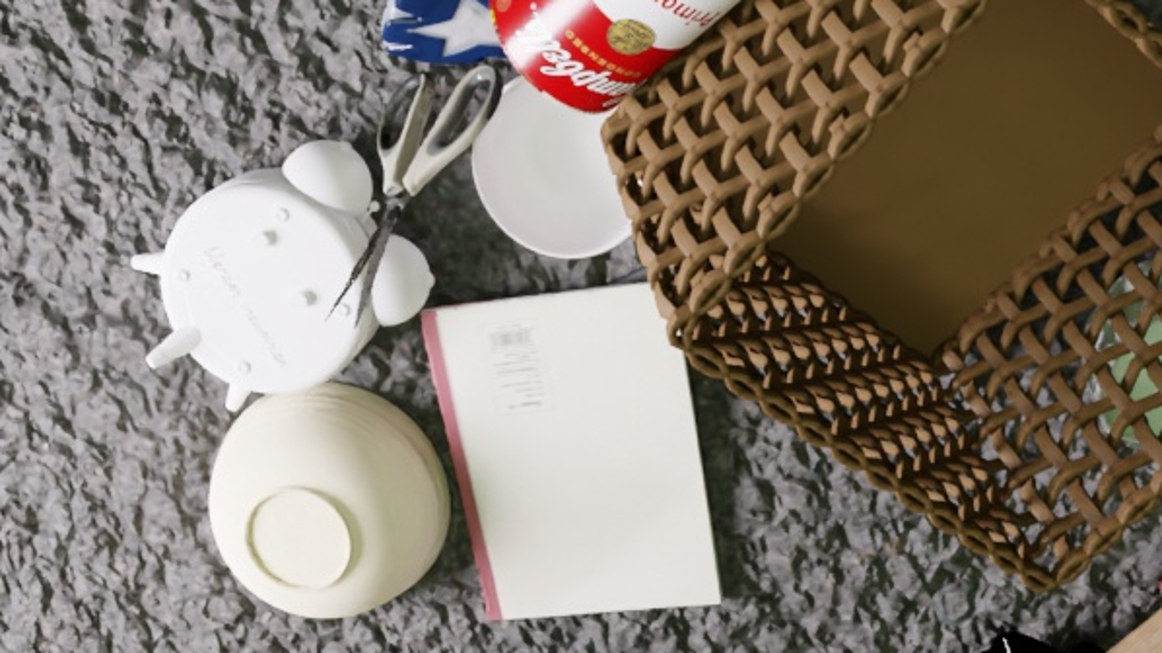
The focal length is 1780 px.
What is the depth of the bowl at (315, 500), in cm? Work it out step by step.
Edge pixels: (207, 500), (450, 500)
Actual span ~ 14.7 cm
Span in pixels = 450 - 207 = 243 px
Depth = focal length * actual span / span in pixels = 1780 * 14.7 / 243 = 107.7 cm
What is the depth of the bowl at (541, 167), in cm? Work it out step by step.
Edge pixels: (525, 79), (525, 249)
Actual span ~ 9.4 cm
Span in pixels = 249 - 79 = 170 px
Depth = focal length * actual span / span in pixels = 1780 * 9.4 / 170 = 98.4 cm
